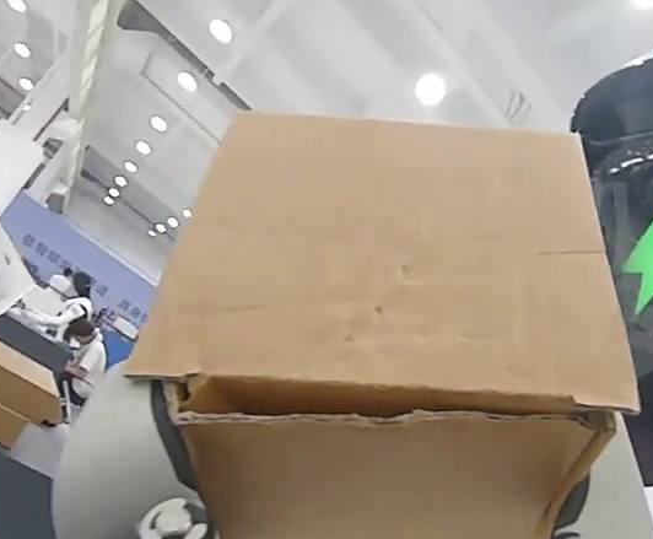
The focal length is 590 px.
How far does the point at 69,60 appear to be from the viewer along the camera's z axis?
9.61 meters

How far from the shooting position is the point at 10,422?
1.16 m

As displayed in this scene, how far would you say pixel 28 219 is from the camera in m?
8.79

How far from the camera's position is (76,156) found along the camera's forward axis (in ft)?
32.21

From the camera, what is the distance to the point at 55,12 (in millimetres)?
9642

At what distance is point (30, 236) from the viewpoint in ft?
28.61

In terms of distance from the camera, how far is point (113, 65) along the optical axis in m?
10.13

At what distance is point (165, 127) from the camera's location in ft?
33.71

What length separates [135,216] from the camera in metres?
10.10
